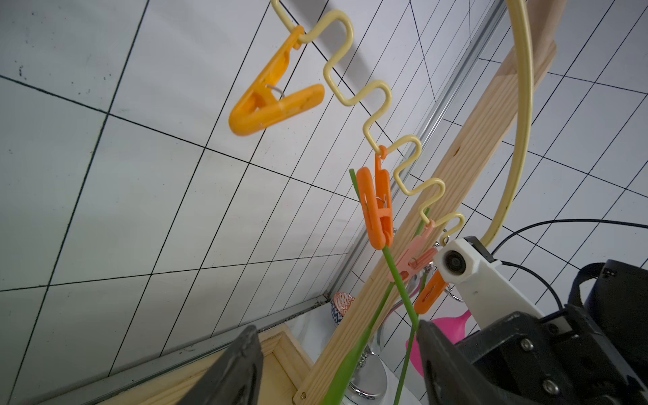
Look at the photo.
The distance between the camera and the surface at (x=381, y=28) comes out to 34.2 centimeters.
The distance between the camera and the surface at (x=241, y=371) comes out to 7.7 centimeters.
The surface at (x=302, y=262) and the surface at (x=69, y=253) differ in depth, and the closer of them is the surface at (x=69, y=253).
